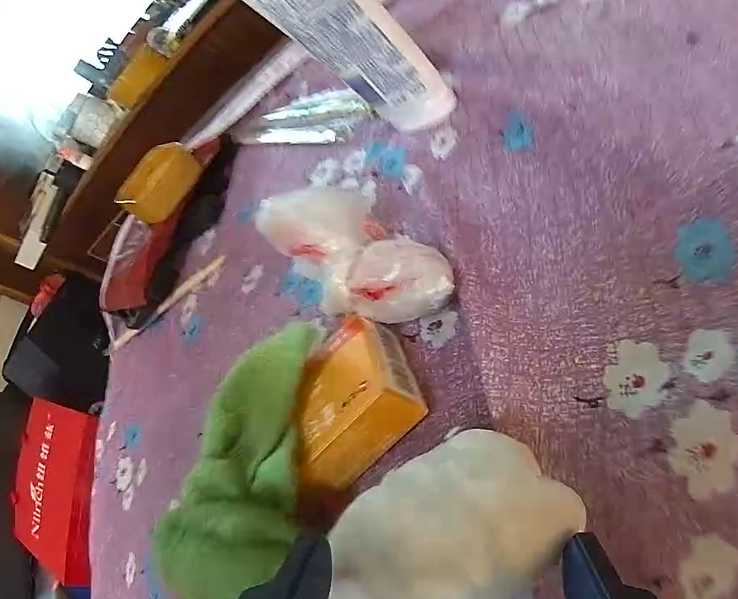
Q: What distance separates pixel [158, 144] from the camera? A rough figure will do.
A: That's 83 cm.
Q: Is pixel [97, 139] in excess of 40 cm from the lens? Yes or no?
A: Yes
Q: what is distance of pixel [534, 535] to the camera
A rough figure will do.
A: Around 10 cm.
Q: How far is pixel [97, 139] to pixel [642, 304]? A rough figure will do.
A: approx 102 cm
